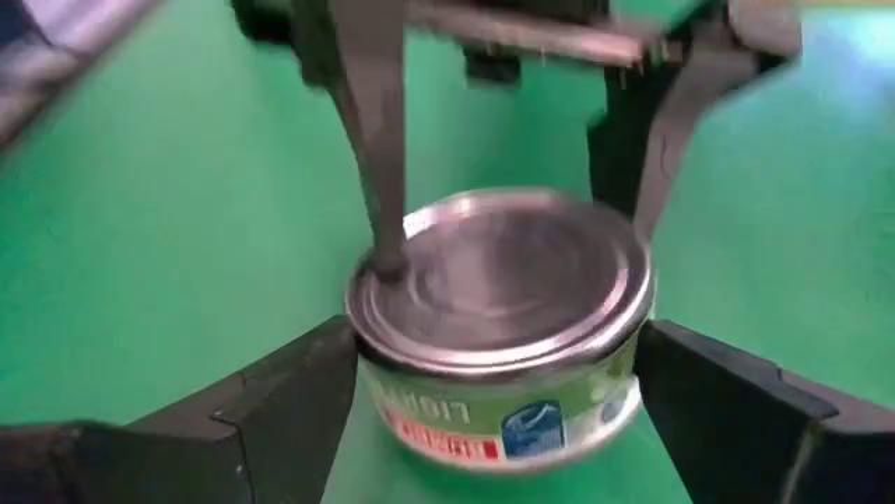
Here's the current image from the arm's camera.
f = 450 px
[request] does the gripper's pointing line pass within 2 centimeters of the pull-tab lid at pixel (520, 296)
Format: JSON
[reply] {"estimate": true}
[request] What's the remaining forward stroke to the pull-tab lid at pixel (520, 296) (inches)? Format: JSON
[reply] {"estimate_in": 0.7}
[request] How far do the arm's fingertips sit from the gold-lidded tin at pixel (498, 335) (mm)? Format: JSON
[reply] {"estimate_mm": 5}
